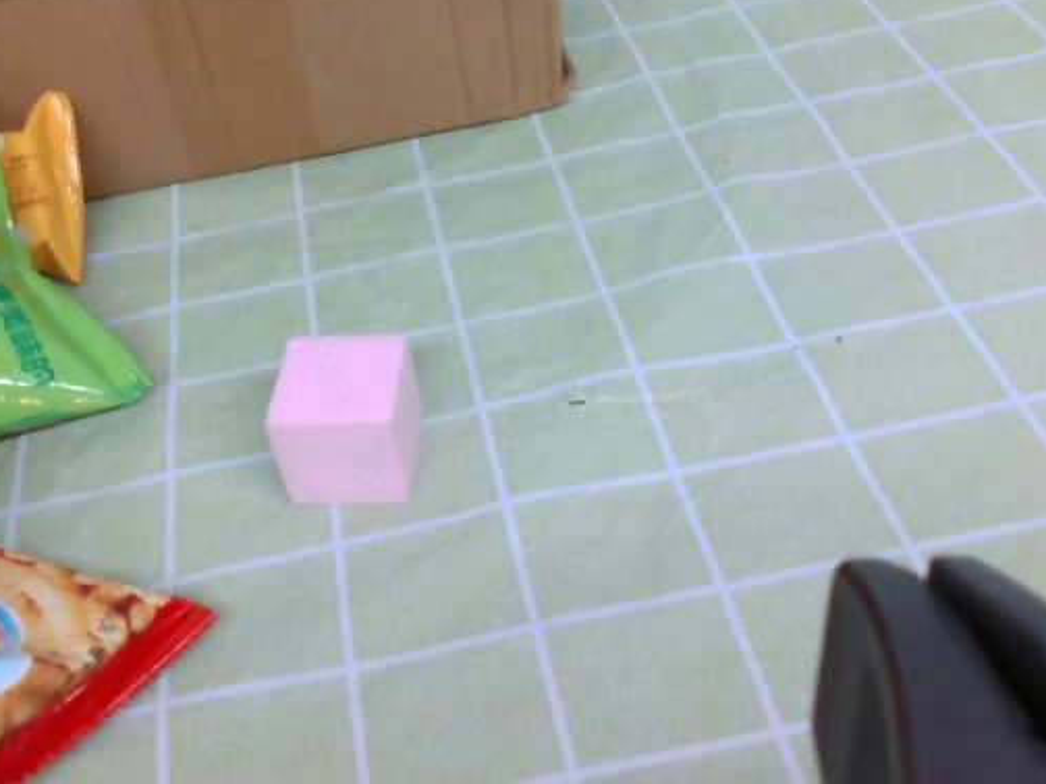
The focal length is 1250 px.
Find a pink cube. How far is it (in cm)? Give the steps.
Location: (345, 417)
Edges: (342, 337), (346, 503)
Size in the image = sqrt((346 - 342)^2 + (503 - 337)^2) = 166 px
True size ≈ 4.9 cm
Distance from the camera = focal length * true size / size in the image = 1250 * 4.9 / 166 = 36.9 cm
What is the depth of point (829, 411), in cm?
37.3
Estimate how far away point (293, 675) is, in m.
0.334
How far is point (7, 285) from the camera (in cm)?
41.3
